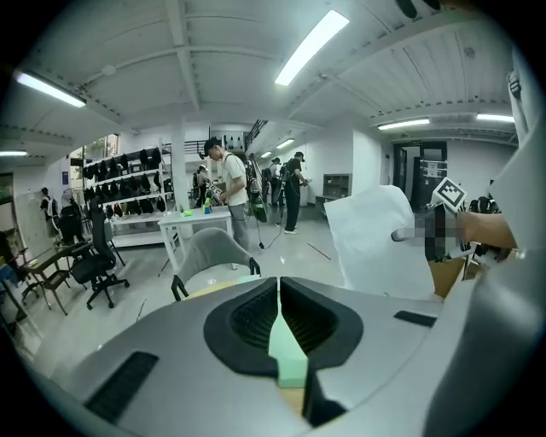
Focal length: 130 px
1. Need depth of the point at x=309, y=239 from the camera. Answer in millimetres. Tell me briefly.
The point at x=309, y=239 has a depth from the camera of 2434 mm.
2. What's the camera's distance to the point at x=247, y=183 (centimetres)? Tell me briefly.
From where the picture was taken, the point at x=247, y=183 is about 146.7 cm away.
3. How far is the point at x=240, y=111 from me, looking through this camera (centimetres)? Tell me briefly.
The z-distance from the camera to the point at x=240, y=111 is 224.0 cm.
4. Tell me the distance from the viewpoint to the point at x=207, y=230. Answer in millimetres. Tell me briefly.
The range from the camera to the point at x=207, y=230 is 839 mm.
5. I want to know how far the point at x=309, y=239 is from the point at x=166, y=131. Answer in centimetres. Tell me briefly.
The point at x=309, y=239 and the point at x=166, y=131 sit about 655.8 cm from each other.
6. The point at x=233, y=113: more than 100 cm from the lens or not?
yes
